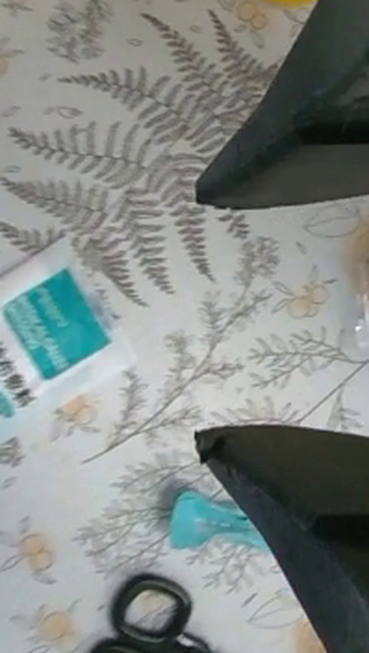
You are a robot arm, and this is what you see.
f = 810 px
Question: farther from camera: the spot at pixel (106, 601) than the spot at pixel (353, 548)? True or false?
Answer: True.

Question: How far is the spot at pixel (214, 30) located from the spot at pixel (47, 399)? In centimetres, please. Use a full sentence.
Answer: Taking depth into account, the spot at pixel (214, 30) and the spot at pixel (47, 399) are 16.6 cm apart.

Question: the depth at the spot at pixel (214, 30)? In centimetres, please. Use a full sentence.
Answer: By my estimate, the spot at pixel (214, 30) is 33.0 cm from the camera.

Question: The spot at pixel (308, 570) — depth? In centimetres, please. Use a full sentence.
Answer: The z-distance from the camera to the spot at pixel (308, 570) is 9.4 cm.

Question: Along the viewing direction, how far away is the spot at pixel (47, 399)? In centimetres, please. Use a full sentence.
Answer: From the lens, the spot at pixel (47, 399) is about 32.4 cm away.

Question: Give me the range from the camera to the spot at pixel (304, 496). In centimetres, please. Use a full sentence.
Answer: The distance between the camera and the spot at pixel (304, 496) comes out to 9.6 cm.

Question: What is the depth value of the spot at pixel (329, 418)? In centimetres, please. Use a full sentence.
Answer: The camera sees the spot at pixel (329, 418) at a depth of 35.7 cm.

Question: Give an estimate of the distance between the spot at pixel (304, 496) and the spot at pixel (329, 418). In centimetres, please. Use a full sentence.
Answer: Going straight from the spot at pixel (304, 496) to the spot at pixel (329, 418) covers 26.6 cm.

